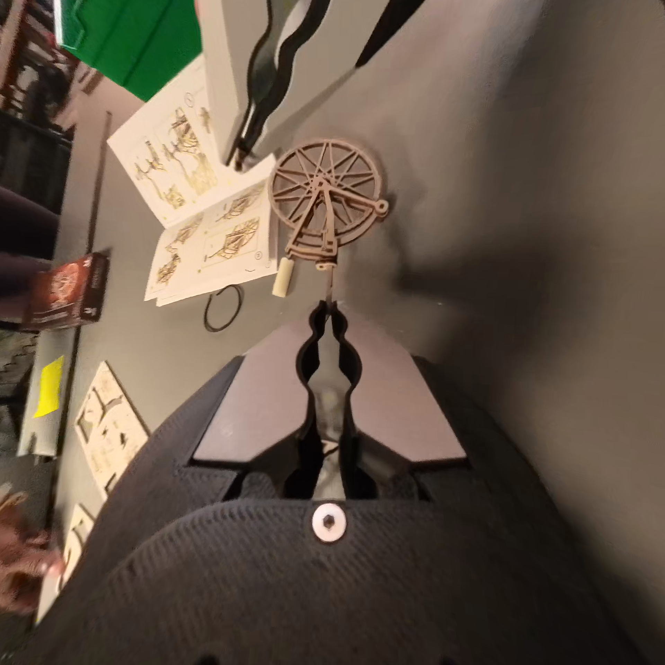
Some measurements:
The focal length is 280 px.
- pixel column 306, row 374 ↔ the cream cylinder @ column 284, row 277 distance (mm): 114
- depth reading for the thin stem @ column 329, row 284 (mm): 155
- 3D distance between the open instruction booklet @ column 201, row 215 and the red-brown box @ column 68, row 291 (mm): 269
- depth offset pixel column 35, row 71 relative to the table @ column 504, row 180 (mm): 3297
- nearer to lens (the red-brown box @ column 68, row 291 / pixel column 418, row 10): pixel column 418, row 10
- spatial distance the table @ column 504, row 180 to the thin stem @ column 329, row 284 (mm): 103
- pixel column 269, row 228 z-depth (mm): 224
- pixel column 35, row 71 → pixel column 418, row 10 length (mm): 5781
